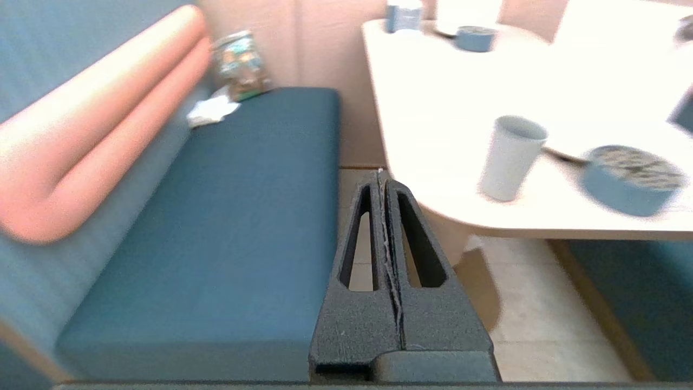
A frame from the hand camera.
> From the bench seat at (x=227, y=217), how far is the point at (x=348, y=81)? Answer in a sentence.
From the bench seat at (x=227, y=217) to the point at (x=348, y=81) it is 0.963 m.
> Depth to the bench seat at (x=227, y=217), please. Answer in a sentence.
The bench seat at (x=227, y=217) sits 0.867 m from the camera.
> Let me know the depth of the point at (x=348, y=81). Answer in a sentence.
The depth at the point at (x=348, y=81) is 1.579 m.
